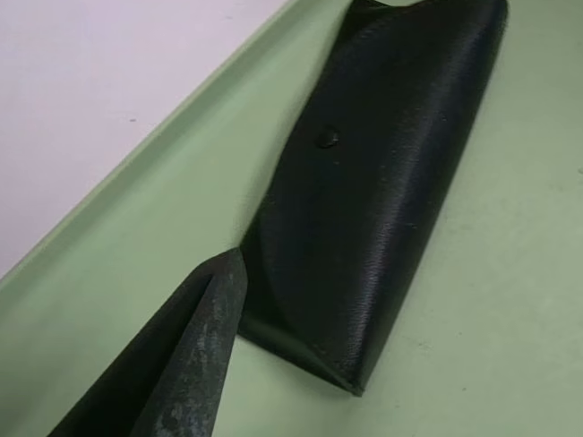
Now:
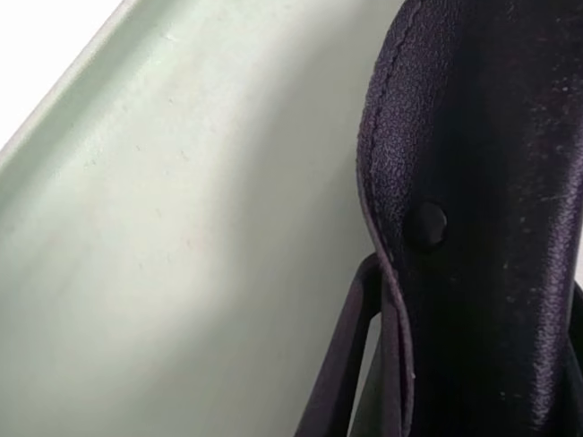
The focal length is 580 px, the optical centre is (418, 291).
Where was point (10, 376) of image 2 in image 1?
[122, 281]
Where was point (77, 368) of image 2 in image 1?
[164, 280]
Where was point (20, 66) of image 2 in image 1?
[158, 103]
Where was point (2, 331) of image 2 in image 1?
[122, 253]
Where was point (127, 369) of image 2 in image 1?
hidden
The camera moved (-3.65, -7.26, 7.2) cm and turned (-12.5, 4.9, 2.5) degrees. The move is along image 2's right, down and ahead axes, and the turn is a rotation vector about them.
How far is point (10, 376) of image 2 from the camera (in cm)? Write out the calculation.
Same point in image 1: (122, 281)
Lens distortion: too large to triangulate
Depth by eye ~ 15.4 cm
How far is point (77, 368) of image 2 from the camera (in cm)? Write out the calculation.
Same point in image 1: (164, 280)
Lens distortion: small
Corrected for the turn = (164, 280) rotated by (12.5, -4.9, -2.5) degrees = (91, 161)
Shift in y = 161 - 368 = -207 px
Pixels from centre = 161 - 291 = -130 px
Depth = (focal length * move down - pixels from centre * move ahead) / shift = (580 * (-7.26) - (-130) * 7.2) / (-207) = (-4210.8 - (-936)) / (-207) = -3274.8 / (-207) = 15.8 cm
